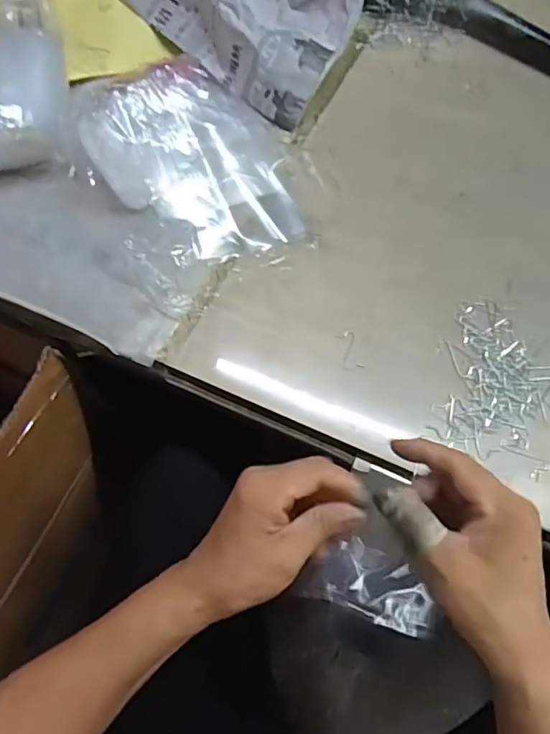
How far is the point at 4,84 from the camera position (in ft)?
1.725

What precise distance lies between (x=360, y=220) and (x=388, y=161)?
0.279ft

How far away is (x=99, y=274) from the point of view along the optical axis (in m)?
0.475

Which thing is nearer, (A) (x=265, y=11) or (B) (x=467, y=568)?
(B) (x=467, y=568)

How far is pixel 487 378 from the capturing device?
421 mm

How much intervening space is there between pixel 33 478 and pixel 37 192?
10.78 inches

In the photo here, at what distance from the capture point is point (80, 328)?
0.457m

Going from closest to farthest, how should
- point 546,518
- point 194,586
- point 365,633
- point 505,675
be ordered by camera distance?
point 505,675 → point 194,586 → point 546,518 → point 365,633

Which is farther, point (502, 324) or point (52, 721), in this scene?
point (502, 324)

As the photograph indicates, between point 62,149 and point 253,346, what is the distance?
0.849 ft

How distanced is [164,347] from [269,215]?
0.162 metres

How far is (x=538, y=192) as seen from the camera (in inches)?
19.69

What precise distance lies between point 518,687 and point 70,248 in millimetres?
467

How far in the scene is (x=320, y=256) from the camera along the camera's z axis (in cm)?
48.1

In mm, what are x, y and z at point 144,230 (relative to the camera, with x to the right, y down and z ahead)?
(-119, -124, 489)

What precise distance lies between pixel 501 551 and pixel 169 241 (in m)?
0.366

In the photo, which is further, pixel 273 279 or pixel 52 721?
pixel 273 279

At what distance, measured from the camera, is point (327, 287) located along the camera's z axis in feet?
1.528

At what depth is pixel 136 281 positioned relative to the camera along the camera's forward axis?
18.51 inches

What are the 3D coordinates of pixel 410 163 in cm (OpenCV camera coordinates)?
(13.5, -20.4, 53.6)

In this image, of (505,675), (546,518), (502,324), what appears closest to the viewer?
(505,675)

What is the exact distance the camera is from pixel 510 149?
530mm

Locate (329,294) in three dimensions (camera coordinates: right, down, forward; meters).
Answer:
(0.047, -0.063, 0.462)
